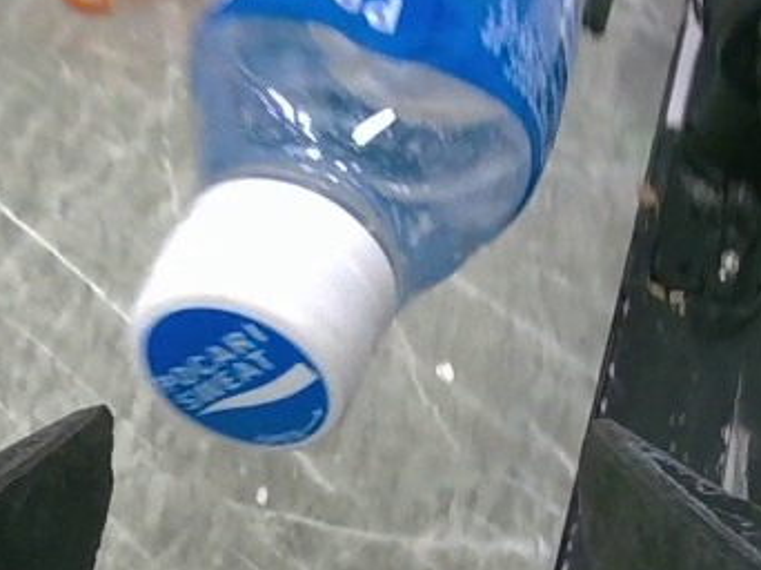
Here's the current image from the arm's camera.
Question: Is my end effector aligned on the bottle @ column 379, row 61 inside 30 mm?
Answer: No

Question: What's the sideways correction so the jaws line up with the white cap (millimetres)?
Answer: Left 7 mm

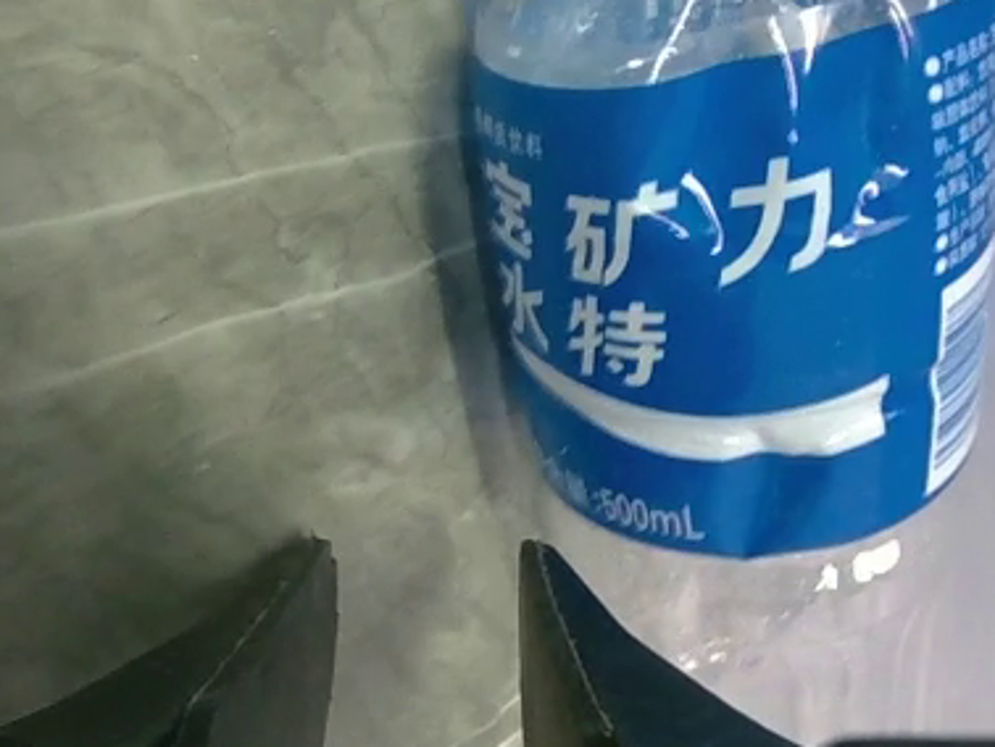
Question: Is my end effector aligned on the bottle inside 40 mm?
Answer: No

